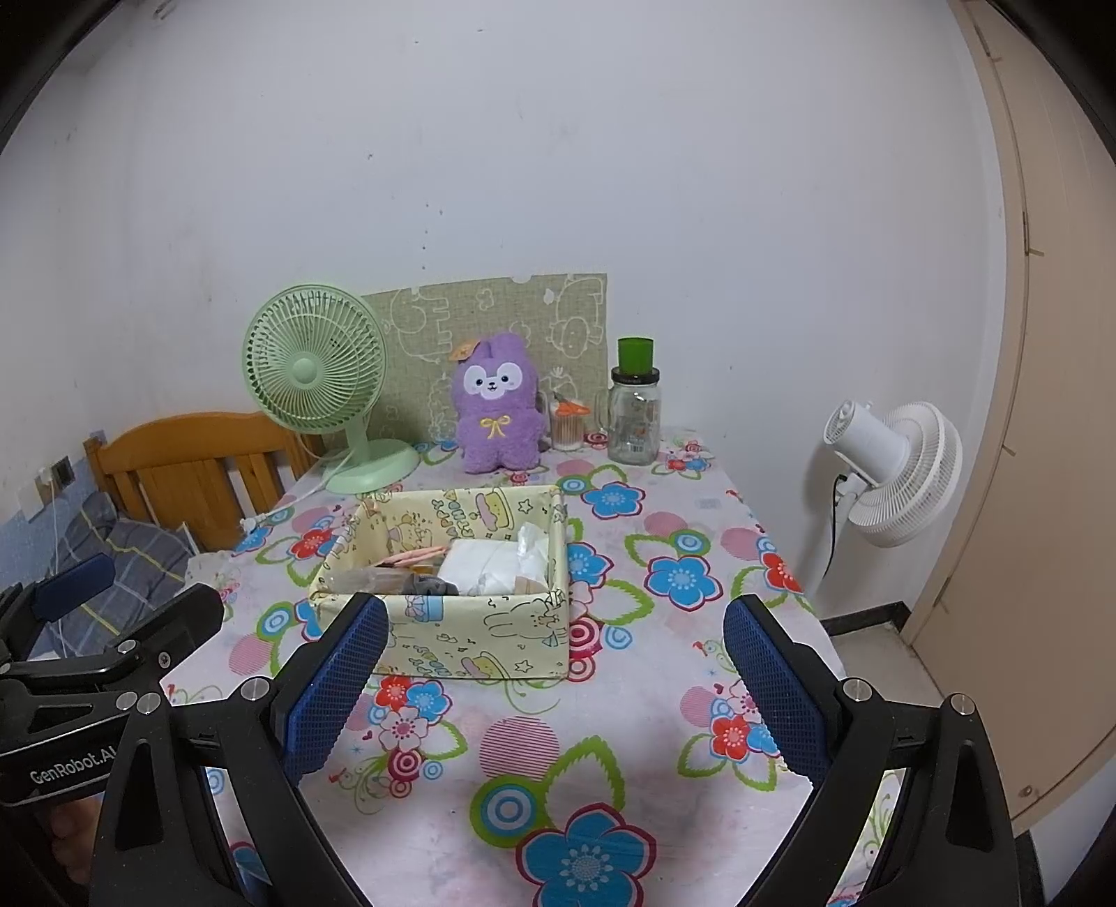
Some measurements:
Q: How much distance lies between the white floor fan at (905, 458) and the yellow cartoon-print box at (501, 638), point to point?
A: ~72.0 cm
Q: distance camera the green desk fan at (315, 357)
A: ~47.2 cm
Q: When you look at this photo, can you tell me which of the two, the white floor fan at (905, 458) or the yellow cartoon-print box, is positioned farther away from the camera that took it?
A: the white floor fan
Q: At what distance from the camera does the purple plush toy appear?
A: ~62.2 cm
